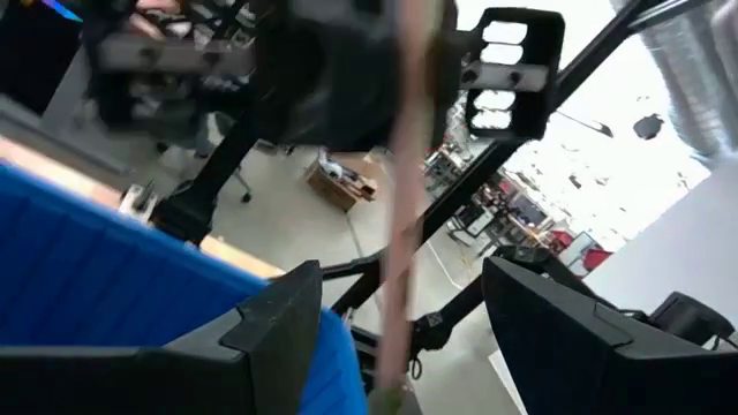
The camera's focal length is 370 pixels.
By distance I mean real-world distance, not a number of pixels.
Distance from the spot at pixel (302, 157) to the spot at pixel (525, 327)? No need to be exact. 436 centimetres.
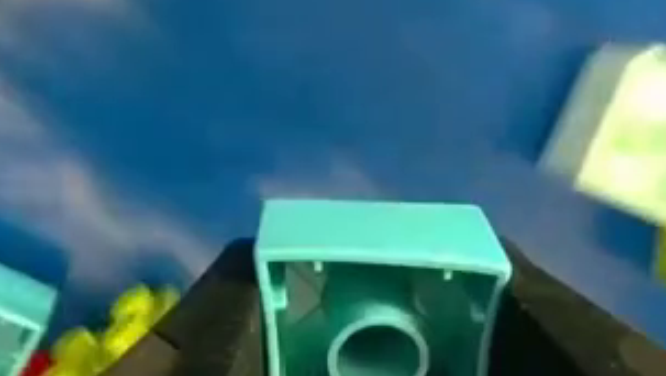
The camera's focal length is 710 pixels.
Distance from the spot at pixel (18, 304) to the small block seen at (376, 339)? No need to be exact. 9 centimetres.
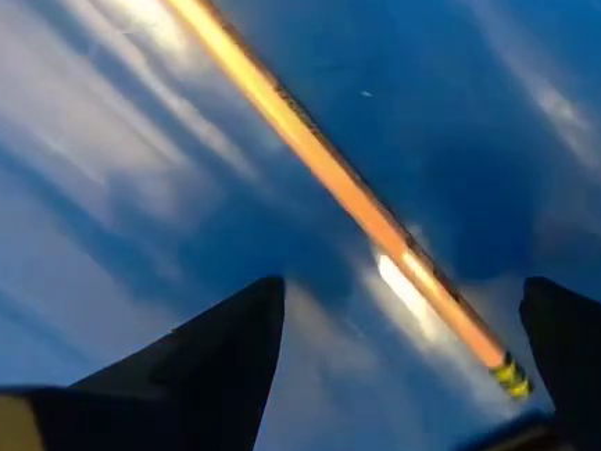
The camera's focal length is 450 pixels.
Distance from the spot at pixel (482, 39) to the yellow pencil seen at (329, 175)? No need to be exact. 5 centimetres.
